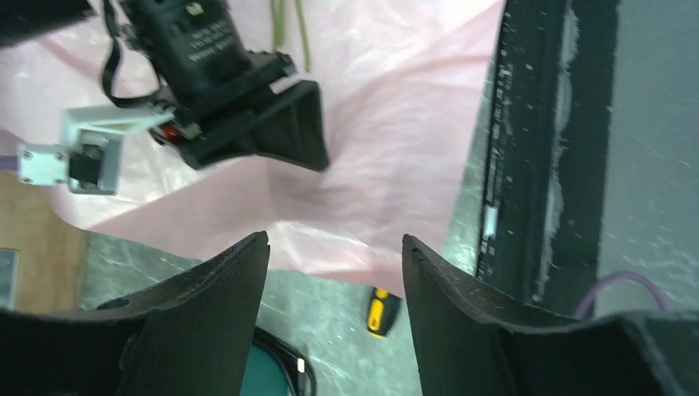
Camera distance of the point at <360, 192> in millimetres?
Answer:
369
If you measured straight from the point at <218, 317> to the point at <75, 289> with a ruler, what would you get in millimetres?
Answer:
375
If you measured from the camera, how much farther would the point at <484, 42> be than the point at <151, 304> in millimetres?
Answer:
294
